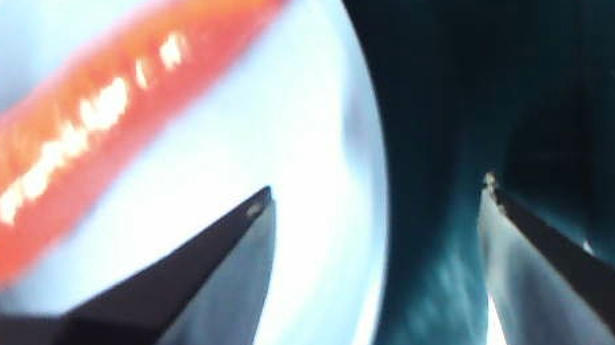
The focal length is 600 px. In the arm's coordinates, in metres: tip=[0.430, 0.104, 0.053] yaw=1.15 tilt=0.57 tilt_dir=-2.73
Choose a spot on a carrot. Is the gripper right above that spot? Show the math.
Carrot: pixel (102, 156)
Where the gripper would land: (392, 225)
Error right in the picture ≈ -0.086 m
Error up in the picture ≈ 0.010 m
Picture right, in the arm's axes = (cos(yaw), sin(yaw)) = (cos(1.15), sin(1.15)) = (0.408, 0.913)
Picture up, in the arm's axes = (-sin(yaw), cos(yaw)) = (-0.913, 0.408)
Move = error right × picture right + error up × picture up = -0.086 × (0.408, 0.913) + 0.010 × (-0.913, 0.408) = (-0.044, -0.074) m
Goal = tip + move = (0.430, 0.104) + (-0.044, -0.074) = (0.386, 0.030) m
Length of the move = √((-0.044)² + (-0.074)²) = 0.086 m
Lined up (within 0.02 m)? 0.086 ≥ 0.02, so no
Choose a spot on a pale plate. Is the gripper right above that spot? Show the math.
Pale plate: pixel (300, 89)
Where the gripper would land: (392, 225)
Error right in the picture ≈ -0.035 m
Error up in the picture ≈ 0.028 m
Picture right, in the arm's axes = (cos(yaw), sin(yaw)) = (cos(1.15), sin(1.15)) = (0.408, 0.913)
Picture up, in the arm's axes = (-sin(yaw), cos(yaw)) = (-0.913, 0.408)
Move = error right × picture right + error up × picture up = -0.035 × (0.408, 0.913) + 0.028 × (-0.913, 0.408) = (-0.040, -0.021) m
Goal = tip + move = (0.430, 0.104) + (-0.040, -0.021) = (0.390, 0.083) m
Length of the move = √((-0.040)² + (-0.021)²) = 0.045 m
Lined up (within 0.02 m)? 0.045 ≥ 0.02, so no
